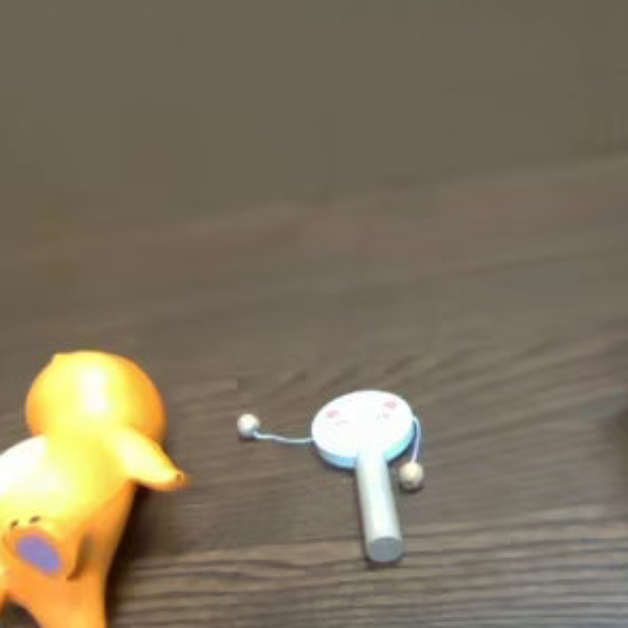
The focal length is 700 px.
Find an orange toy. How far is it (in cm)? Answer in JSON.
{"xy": [52, 496], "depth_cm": 24.7}
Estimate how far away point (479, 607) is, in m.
0.257
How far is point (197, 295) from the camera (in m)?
0.500
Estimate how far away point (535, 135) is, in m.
0.576
